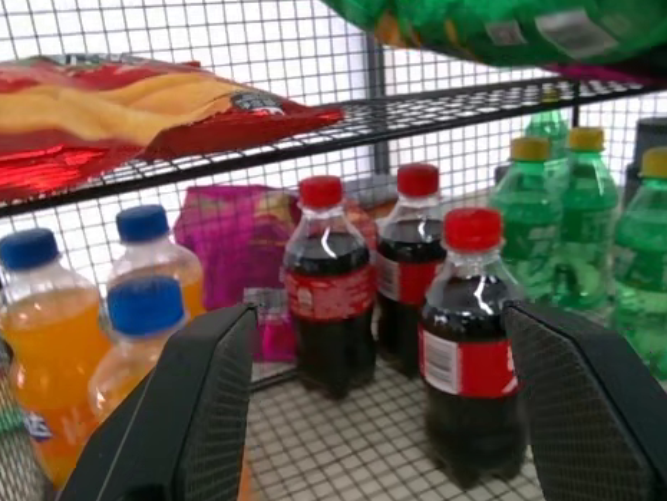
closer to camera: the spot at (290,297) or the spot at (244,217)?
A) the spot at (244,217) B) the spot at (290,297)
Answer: B)
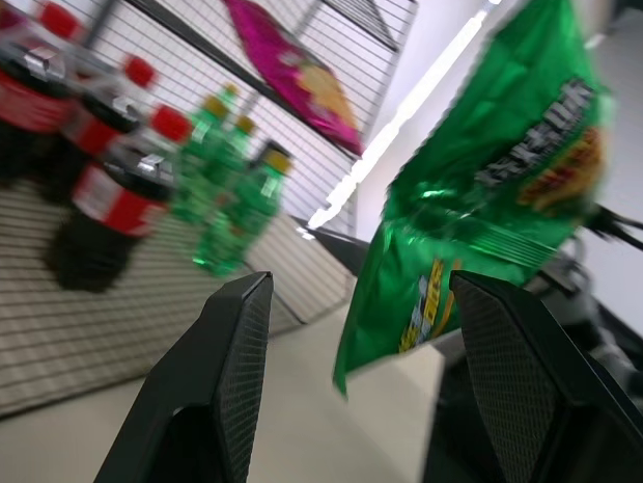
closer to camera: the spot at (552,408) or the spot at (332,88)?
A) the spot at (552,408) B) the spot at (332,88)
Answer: A)
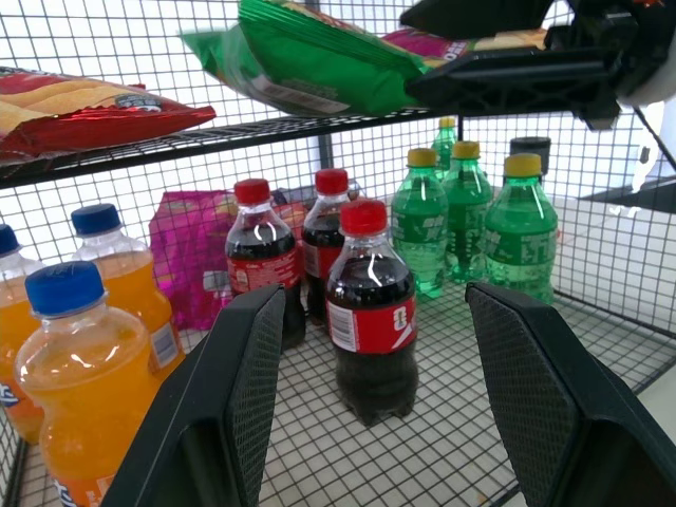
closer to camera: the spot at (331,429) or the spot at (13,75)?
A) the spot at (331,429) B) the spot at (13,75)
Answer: B)
